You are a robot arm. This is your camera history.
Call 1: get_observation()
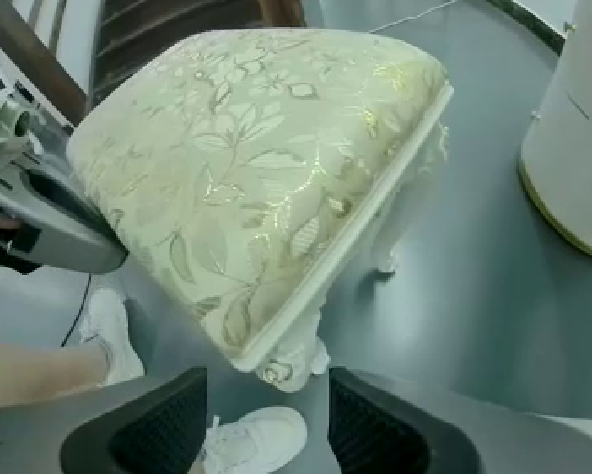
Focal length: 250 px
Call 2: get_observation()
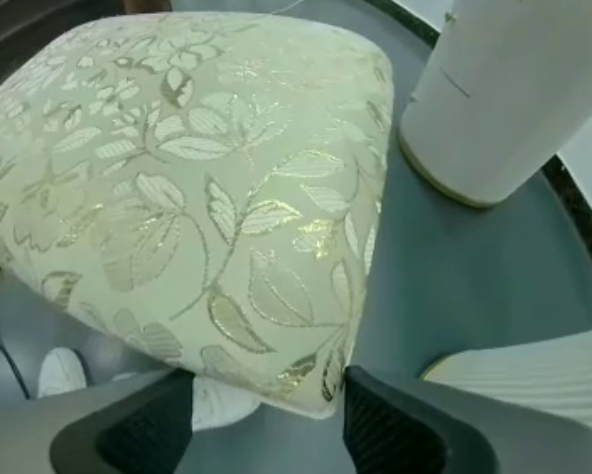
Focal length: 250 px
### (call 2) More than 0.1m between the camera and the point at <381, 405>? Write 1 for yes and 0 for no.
0

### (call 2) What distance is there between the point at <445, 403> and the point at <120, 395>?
About 0.088m.

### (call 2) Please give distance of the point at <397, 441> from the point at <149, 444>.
That's roughly 0.072m.

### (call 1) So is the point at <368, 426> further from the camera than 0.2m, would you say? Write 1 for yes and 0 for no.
0

